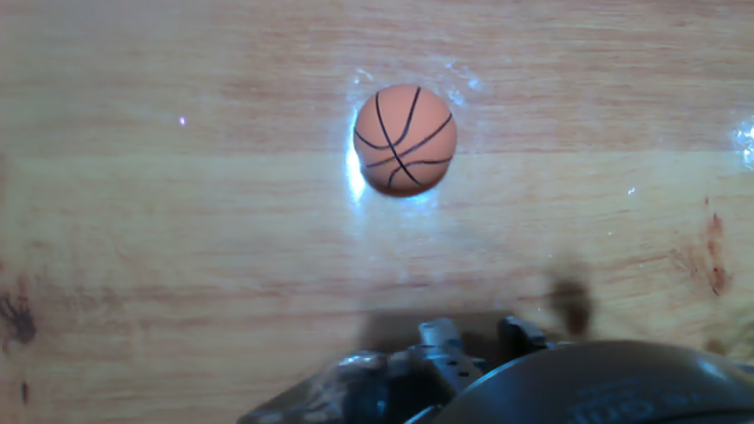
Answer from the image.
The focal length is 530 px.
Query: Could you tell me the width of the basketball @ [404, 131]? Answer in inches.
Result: 2.3
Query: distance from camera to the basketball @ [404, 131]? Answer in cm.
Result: 28.4
